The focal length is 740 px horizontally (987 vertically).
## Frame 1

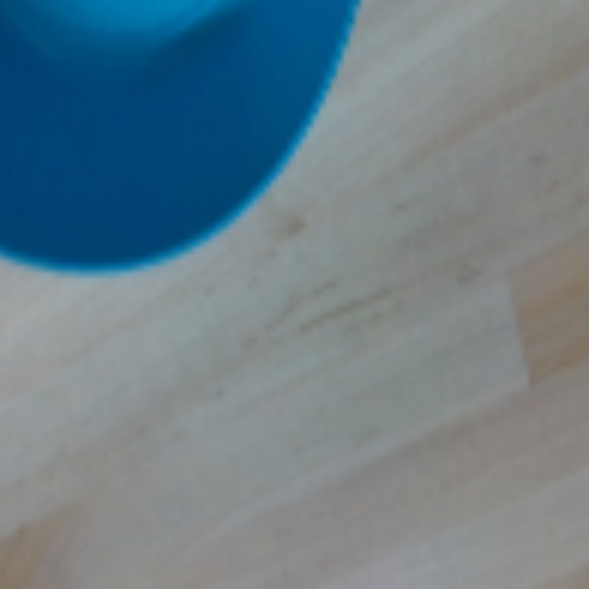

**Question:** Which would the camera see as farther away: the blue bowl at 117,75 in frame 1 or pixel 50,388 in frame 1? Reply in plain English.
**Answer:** Pixel 50,388 in frame 1 sits farther back.

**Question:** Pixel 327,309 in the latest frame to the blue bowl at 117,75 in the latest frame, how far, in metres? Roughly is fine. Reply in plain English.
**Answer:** Roughly 0.08 m in a straight line.

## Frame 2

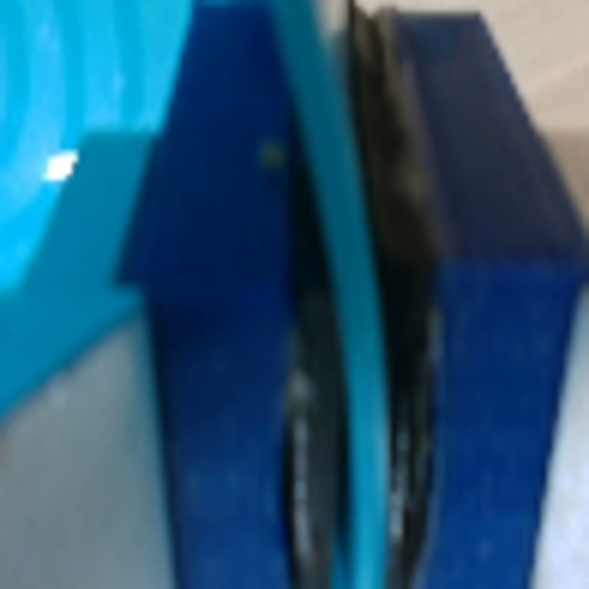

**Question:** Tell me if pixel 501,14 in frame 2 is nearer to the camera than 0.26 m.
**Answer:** Yes

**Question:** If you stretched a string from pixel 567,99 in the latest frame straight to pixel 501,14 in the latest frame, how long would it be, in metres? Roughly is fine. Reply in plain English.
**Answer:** Just about 0.03 m.

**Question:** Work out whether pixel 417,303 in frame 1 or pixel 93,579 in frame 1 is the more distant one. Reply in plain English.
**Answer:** Farther: pixel 93,579 in frame 1

